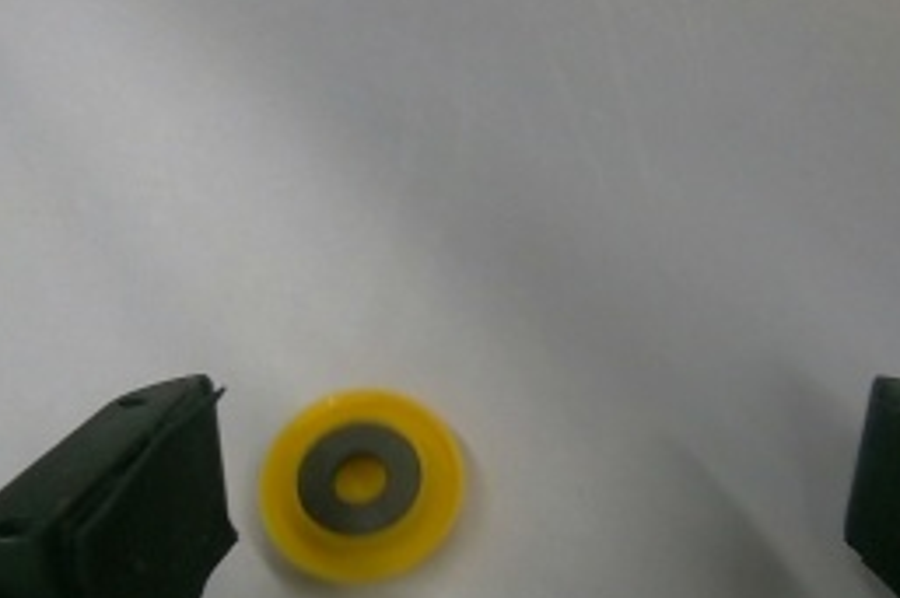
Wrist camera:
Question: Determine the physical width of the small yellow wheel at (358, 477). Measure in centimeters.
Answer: 3 cm

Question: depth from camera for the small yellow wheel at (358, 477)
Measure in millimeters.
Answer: 116 mm

